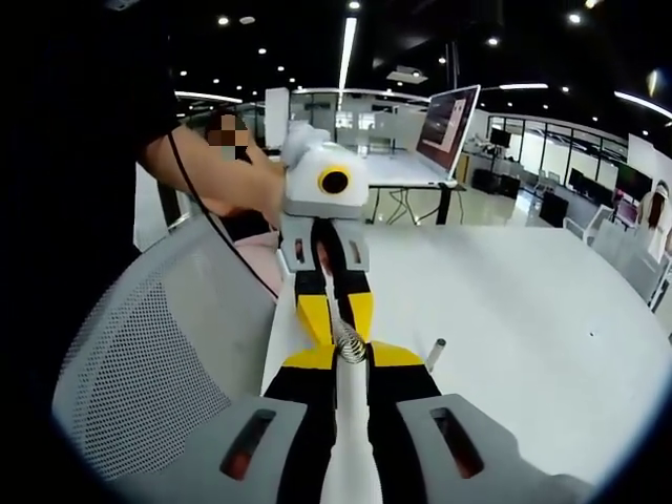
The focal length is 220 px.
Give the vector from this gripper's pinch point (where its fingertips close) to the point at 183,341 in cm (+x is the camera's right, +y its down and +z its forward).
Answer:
(-16.5, 3.0, 3.8)

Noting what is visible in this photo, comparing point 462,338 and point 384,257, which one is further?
point 384,257

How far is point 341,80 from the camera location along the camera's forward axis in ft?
13.736

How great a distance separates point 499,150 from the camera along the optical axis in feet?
12.554

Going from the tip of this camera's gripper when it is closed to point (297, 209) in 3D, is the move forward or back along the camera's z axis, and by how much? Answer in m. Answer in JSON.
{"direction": "forward", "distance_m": 0.084}

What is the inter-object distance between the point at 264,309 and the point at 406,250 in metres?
0.330

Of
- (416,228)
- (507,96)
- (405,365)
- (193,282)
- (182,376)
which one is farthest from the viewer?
(507,96)

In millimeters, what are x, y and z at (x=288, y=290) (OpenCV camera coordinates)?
(-98, 70, 369)

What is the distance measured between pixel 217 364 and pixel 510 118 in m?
6.858

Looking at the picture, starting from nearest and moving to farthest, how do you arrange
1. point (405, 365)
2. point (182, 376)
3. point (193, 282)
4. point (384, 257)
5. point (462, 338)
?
1. point (405, 365)
2. point (182, 376)
3. point (193, 282)
4. point (462, 338)
5. point (384, 257)

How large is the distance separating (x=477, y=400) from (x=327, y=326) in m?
0.216

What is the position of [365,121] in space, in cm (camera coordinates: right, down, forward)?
(47.7, -296.4, 454.6)

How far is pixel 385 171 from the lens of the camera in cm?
53.2

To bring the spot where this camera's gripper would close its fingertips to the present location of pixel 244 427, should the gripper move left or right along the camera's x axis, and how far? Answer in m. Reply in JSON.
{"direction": "left", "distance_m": 0.032}

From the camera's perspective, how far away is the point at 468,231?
599mm

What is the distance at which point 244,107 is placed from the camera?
424.9 centimetres

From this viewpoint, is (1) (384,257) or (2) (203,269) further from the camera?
(1) (384,257)

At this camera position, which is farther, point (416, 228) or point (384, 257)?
point (416, 228)

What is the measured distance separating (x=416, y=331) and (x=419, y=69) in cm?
542.6

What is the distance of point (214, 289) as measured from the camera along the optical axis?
0.233 meters

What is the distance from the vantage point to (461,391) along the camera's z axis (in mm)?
203

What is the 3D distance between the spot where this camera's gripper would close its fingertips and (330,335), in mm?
30

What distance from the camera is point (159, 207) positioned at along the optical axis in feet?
5.197

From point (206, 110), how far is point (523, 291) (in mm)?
6320

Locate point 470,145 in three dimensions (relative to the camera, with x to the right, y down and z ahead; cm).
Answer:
(298.0, -246.6, 426.7)

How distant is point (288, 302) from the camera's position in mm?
341

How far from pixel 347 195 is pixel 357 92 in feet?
18.121
